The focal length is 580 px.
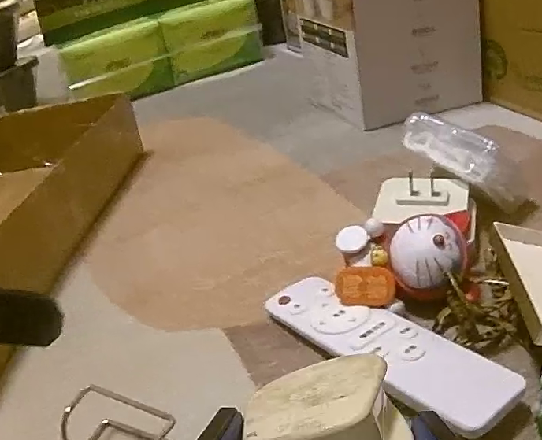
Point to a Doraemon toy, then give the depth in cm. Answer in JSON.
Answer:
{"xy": [428, 258], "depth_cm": 27.8}

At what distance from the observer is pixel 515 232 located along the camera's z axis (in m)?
0.291

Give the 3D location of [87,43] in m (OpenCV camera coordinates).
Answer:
(-0.227, -0.219, 0.678)

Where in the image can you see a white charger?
(421,203)

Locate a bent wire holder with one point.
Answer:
(117,419)

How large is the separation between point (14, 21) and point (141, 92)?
224 millimetres

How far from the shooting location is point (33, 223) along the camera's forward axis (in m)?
0.363

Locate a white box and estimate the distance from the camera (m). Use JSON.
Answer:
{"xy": [393, 14], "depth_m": 0.472}

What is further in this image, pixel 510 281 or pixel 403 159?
pixel 403 159

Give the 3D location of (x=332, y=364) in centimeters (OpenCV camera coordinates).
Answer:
(1.6, 3.7, 14.8)

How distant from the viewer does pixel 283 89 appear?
651 mm

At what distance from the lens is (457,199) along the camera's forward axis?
0.335 metres

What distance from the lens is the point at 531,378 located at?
24.2 centimetres

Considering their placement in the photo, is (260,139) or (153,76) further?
(153,76)

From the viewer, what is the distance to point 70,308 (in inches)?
14.00

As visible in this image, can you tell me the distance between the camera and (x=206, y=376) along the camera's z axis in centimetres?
28.4

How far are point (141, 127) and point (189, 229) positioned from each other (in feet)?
0.846

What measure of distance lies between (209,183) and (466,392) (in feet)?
0.975

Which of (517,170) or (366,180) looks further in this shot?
(366,180)

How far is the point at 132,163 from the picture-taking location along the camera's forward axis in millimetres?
536

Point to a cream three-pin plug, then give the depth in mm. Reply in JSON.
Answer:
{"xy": [322, 427], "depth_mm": 120}

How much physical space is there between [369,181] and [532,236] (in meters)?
0.157

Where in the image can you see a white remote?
(393, 353)
